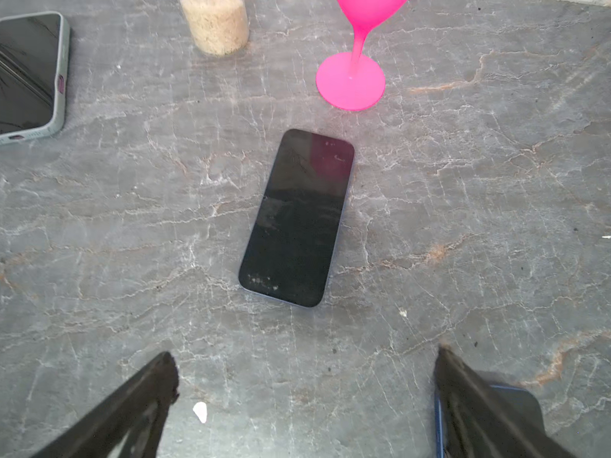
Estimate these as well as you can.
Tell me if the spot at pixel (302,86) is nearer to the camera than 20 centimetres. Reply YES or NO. NO.
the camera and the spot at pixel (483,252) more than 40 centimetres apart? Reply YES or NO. NO.
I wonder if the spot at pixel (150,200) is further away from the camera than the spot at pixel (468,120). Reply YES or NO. NO.
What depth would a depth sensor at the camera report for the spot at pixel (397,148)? Around 25.6 centimetres.
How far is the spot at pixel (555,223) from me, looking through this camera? The camera is 23.8 centimetres from the spot at pixel (555,223).
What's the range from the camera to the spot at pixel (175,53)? I'd estimate 28.1 centimetres.
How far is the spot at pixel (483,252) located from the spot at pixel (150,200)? That's roughly 29.6 centimetres.
